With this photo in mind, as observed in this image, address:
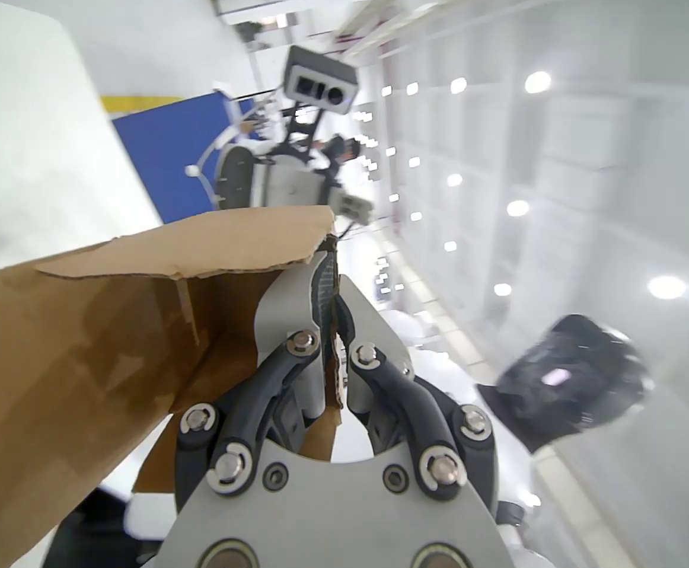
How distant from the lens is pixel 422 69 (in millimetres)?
5682

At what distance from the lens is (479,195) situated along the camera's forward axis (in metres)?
5.049

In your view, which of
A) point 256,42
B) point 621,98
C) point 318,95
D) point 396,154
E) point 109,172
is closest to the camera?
point 318,95

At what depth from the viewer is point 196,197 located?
1.491 m

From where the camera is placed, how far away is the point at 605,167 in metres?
3.101

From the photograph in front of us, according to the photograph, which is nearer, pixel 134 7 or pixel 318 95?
pixel 318 95

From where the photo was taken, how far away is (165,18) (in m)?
2.745

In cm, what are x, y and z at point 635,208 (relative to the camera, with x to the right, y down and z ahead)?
(311.7, -80.2, 291.8)

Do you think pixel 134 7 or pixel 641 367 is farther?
pixel 134 7

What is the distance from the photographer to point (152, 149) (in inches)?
52.99

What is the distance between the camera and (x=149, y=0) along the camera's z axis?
2.414m

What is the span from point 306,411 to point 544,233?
4947mm

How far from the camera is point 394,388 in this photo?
3.03 inches

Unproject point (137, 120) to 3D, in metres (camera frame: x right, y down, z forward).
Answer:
(-1.005, -0.795, 1.277)

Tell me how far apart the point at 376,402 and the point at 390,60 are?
27.969 ft

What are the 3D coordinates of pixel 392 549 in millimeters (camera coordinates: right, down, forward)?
(9, 48, 49)

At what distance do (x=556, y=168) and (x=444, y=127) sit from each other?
2.542 meters

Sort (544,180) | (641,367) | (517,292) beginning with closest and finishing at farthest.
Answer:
(641,367)
(544,180)
(517,292)

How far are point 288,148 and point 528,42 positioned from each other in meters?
5.048

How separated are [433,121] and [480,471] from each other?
684.6 cm

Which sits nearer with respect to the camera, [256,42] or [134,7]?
[134,7]

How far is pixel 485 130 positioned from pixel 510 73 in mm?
841

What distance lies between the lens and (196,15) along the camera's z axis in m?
3.879
